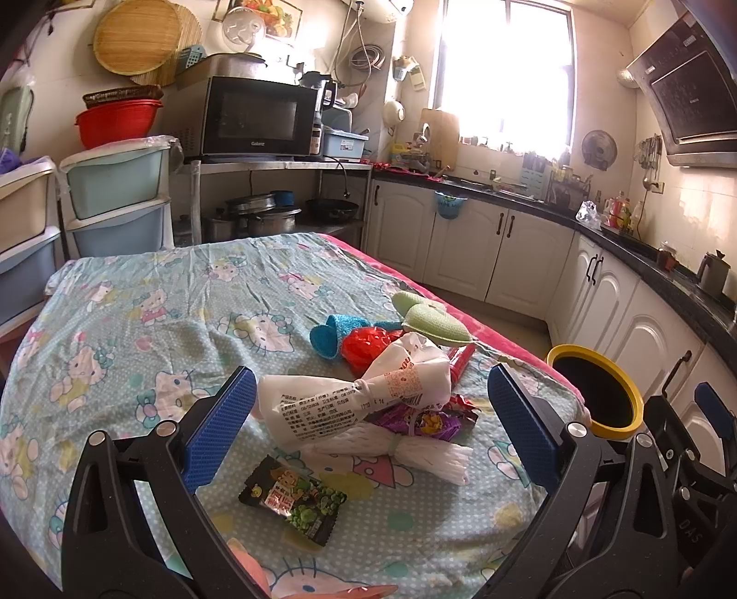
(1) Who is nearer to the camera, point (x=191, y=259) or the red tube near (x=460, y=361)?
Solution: the red tube near (x=460, y=361)
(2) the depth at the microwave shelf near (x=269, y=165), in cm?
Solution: 88.9 centimetres
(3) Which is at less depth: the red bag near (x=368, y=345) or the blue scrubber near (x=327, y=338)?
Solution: the red bag
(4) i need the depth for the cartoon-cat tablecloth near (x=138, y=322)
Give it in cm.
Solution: 33.3 centimetres
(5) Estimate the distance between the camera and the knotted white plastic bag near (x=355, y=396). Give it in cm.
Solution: 21.0 centimetres
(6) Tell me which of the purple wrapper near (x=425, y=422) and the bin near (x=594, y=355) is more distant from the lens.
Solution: the bin
